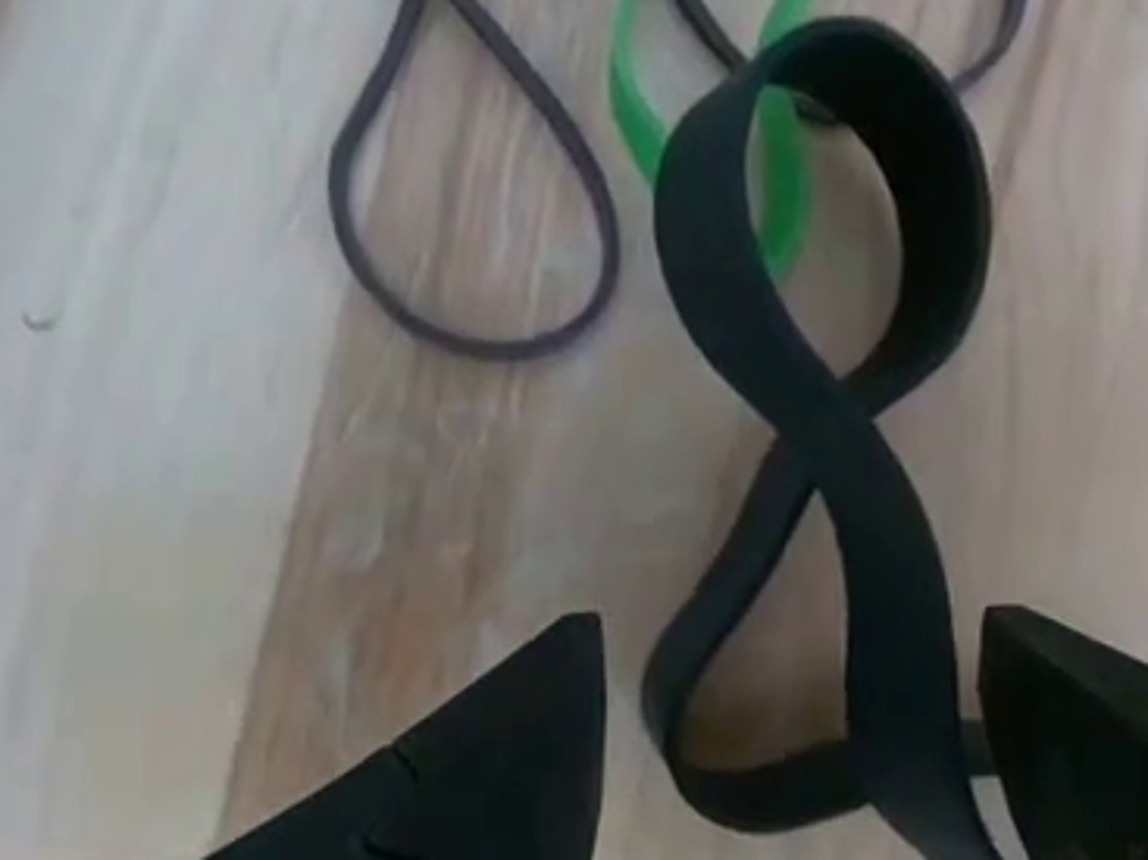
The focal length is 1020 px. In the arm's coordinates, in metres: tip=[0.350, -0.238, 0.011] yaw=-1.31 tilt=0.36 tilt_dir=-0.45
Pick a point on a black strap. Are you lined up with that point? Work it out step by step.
Black strap: at (458, 345)
Spot straight below the gripper: (758, 620)
Gap right in the picture ≈ -0.034 m
Gap up in the picture ≈ 0.033 m
Picture right, in the arm's axes = (cos(yaw), sin(yaw)) = (cos(-1.31), sin(-1.31)) = (0.258, -0.966)
Picture up, in the arm's axes = (-sin(yaw), cos(yaw)) = (0.966, 0.258)
Move = gap right × picture right + gap up × picture up = -0.034 × (0.258, -0.966) + 0.033 × (0.966, 0.258) = (0.023, 0.041) m
Goal = tip + move = (0.350, -0.238) + (0.023, 0.041) = (0.373, -0.197) m
Distance to move = √(0.023² + 0.041²) = 0.047 m
Lined up (within 0.02 m)? 0.047 ≥ 0.02, so no
